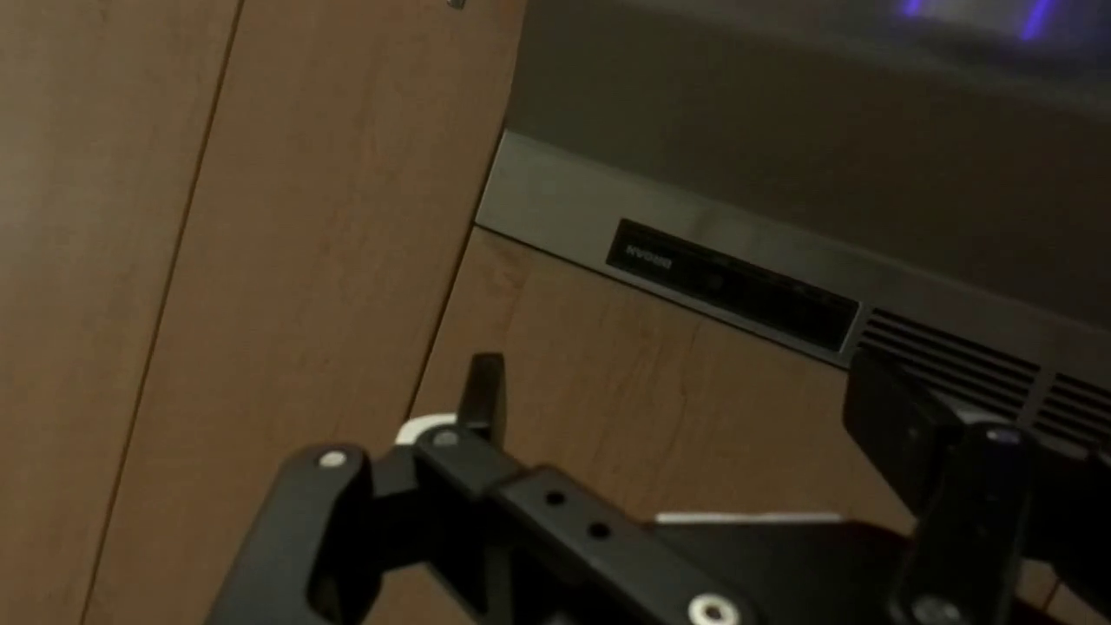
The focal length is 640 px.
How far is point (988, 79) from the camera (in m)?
0.216
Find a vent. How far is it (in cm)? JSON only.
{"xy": [963, 359], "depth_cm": 32.8}
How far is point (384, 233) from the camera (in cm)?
45.6
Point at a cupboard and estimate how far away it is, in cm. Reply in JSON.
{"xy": [626, 390], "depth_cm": 39.7}
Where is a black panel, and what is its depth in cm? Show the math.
Location: (734, 283)
Endpoints: (612, 243), (849, 328)
Span in pixels = sqrt((849 - 612)**2 + (328 - 243)**2) = 252 px
True span ~ 14.2 cm
Distance = focal length * true span / span in pixels = 640 * 14.2 / 252 = 36.1 cm
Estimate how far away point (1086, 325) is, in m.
0.308
